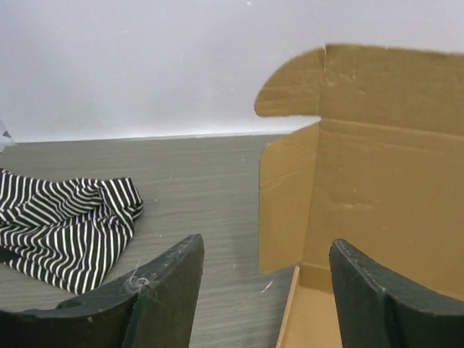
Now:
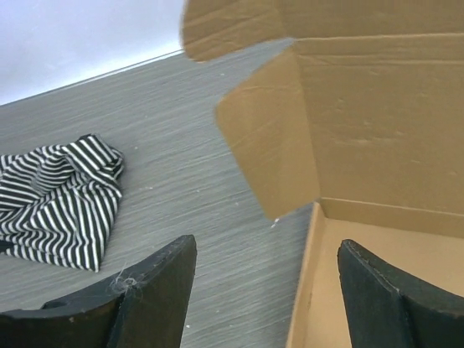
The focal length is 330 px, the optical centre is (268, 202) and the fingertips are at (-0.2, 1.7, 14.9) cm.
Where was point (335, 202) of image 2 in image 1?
[311, 268]
